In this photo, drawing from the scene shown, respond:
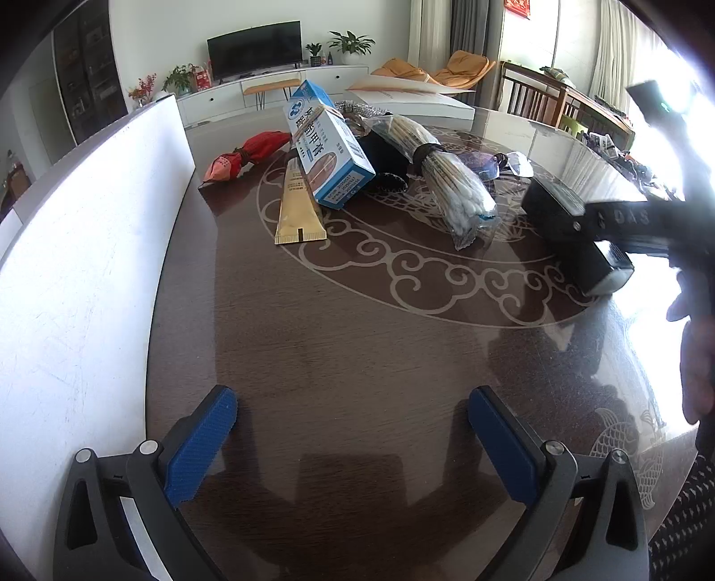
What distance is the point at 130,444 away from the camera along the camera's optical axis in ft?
0.273

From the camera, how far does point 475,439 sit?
10.3cm

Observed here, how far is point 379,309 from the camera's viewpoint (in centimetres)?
14.2

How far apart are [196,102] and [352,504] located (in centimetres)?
304.3

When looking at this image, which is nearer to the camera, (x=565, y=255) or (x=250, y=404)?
(x=250, y=404)

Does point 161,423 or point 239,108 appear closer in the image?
point 161,423

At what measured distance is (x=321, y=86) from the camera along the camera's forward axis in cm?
200.6

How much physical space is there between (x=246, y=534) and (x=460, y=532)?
0.089 metres

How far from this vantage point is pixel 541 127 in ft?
1.446

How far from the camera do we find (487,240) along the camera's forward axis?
175mm

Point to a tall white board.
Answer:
(81, 250)

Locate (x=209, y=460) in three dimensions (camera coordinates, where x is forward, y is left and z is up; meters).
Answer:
(0.079, 0.051, -0.054)

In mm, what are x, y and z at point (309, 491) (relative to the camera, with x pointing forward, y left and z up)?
(93, 16, -74)

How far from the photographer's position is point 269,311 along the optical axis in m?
0.142

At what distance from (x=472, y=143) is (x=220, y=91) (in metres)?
2.732

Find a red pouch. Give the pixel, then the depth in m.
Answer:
(246, 154), 0.222 m

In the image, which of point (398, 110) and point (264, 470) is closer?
point (264, 470)

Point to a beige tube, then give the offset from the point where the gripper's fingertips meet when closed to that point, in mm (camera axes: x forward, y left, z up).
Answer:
[297, 210], offset (48, 36, 102)

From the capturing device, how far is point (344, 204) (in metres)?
0.195

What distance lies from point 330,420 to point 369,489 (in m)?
0.034
